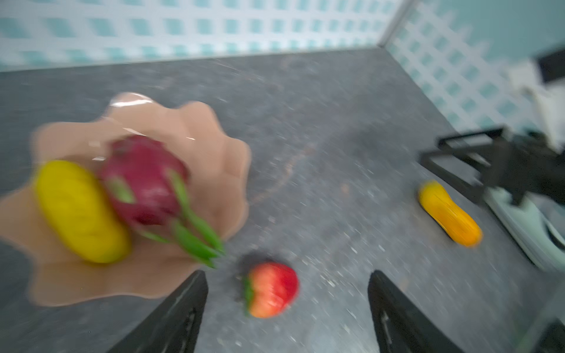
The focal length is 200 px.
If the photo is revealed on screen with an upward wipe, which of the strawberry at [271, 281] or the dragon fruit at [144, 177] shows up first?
the strawberry
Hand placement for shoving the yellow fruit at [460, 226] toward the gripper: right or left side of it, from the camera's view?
right
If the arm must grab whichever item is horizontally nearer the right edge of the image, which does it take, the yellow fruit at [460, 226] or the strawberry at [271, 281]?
the yellow fruit
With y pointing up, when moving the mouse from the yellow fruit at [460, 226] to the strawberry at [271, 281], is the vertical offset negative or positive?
negative
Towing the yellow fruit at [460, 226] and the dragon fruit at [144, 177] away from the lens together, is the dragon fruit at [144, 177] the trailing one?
yes
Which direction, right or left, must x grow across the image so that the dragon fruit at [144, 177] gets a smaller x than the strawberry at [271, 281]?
right
